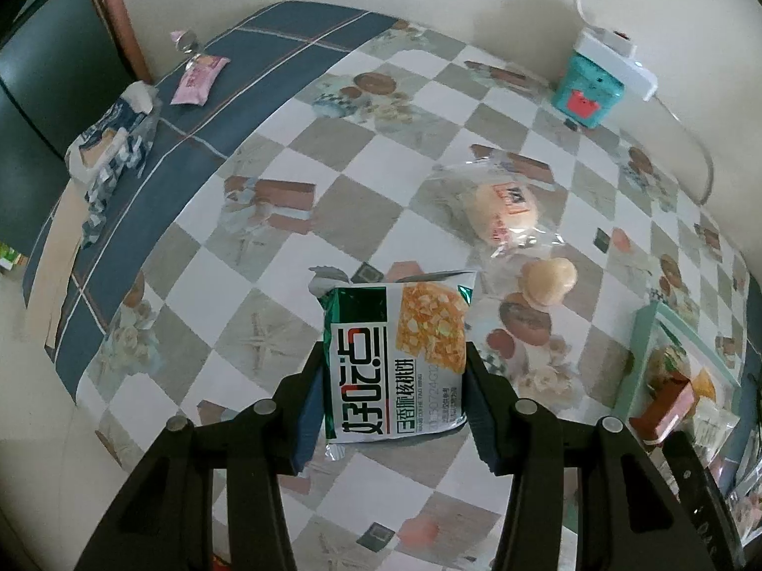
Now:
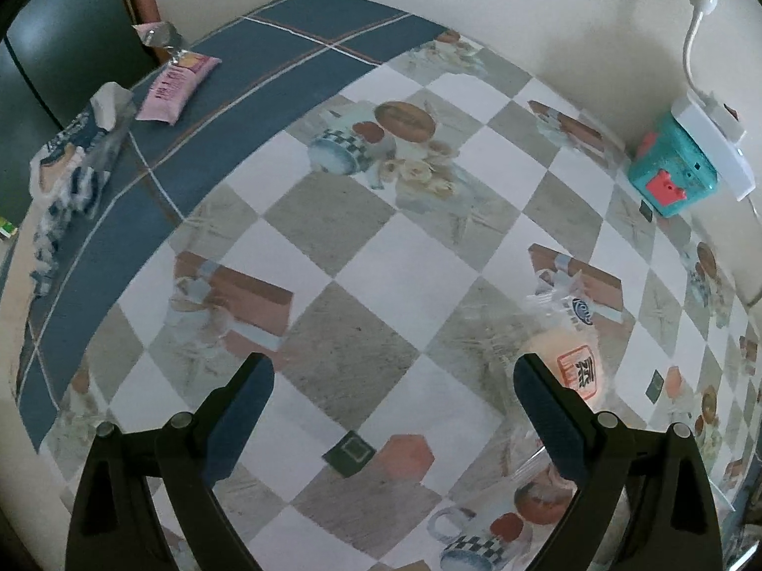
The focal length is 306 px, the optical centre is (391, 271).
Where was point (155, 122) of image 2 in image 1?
[185, 106]
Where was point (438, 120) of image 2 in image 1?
[397, 80]
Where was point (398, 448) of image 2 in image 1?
[399, 271]
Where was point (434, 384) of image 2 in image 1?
[417, 226]
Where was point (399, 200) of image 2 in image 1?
[377, 127]
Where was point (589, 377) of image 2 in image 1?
[520, 198]
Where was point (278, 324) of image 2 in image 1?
[307, 204]
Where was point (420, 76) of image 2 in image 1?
[382, 54]
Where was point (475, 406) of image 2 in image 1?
[449, 240]
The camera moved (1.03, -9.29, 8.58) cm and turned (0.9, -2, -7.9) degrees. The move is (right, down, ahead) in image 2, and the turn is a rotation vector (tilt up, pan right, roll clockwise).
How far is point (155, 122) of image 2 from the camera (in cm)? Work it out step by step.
In image 1: (185, 106)
Lens distortion: too large to triangulate
Depth ~ 21.0 cm
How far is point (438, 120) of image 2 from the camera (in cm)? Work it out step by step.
In image 1: (397, 80)
Lens distortion: too large to triangulate
Depth ~ 22.9 cm
